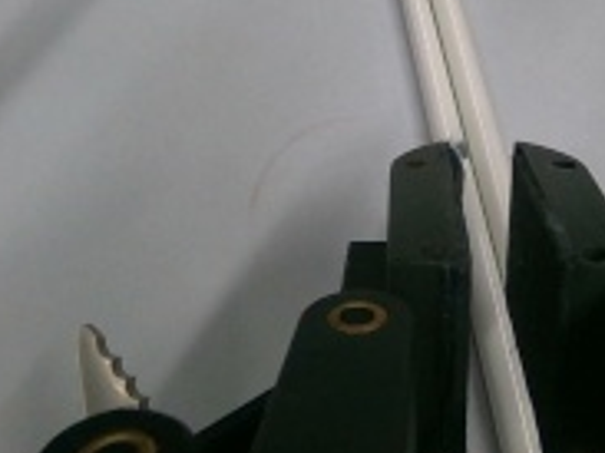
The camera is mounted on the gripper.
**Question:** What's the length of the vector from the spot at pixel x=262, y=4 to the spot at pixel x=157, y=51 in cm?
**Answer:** About 2.1 centimeters.

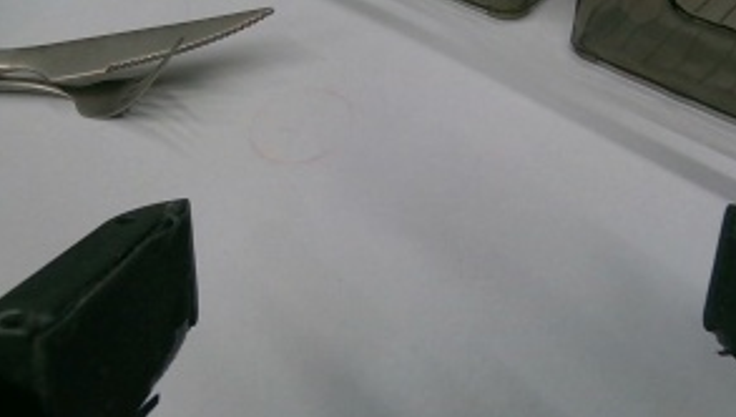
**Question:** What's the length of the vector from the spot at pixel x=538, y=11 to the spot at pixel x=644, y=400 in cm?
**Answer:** About 16.1 centimeters.

